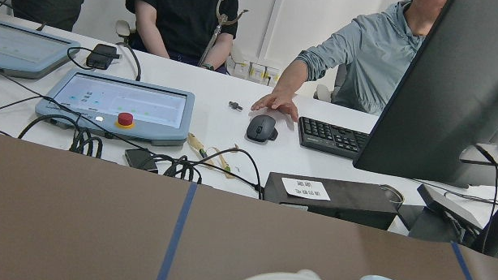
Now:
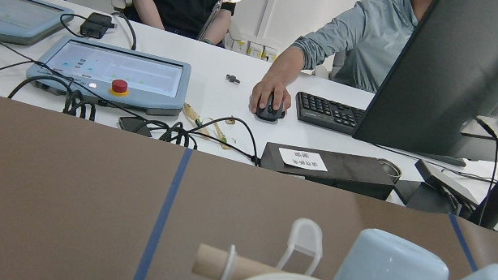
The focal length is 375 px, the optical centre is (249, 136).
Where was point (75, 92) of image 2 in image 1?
[83, 129]
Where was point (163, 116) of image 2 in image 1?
[168, 147]
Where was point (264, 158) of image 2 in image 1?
[267, 187]
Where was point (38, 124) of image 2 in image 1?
[48, 164]
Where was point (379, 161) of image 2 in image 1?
[382, 187]
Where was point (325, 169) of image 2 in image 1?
[328, 198]
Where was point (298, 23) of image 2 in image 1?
[299, 43]
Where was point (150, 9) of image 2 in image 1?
[154, 36]
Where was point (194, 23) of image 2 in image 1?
[196, 49]
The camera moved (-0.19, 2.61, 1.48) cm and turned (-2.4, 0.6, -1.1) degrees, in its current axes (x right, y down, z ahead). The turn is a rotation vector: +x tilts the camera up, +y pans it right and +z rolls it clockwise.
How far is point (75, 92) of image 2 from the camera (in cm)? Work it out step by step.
Same point in image 1: (83, 129)
Lens distortion: small
Corrected for the turn = (83, 129) rotated by (2.4, -0.6, 1.1) degrees = (78, 110)
Disparity in y = 110 - 92 = 18 px
Pixels from centre = 110 - 136 = -26 px
Depth = (focal length · move down - pixels from centre · move ahead) / disparity = (375 · 2.61 - (-26) · 1.48) / 18 = (978.75 - (-38.48)) / 18 = 1017.23 / 18 = 56.5 cm
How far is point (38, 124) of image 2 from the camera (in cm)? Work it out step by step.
Same point in image 1: (48, 164)
Lens distortion: small
Corrected for the turn = (48, 164) rotated by (2.4, -0.6, 1.1) degrees = (43, 144)
Disparity in y = 144 - 124 = 20 px
Pixels from centre = 144 - 136 = 8 px
Depth = (focal length · move down - pixels from centre · move ahead) / disparity = (375 · 2.61 - 8 · 1.48) / 20 = (978.75 - 11.84) / 20 = 966.91 / 20 = 48.3 cm
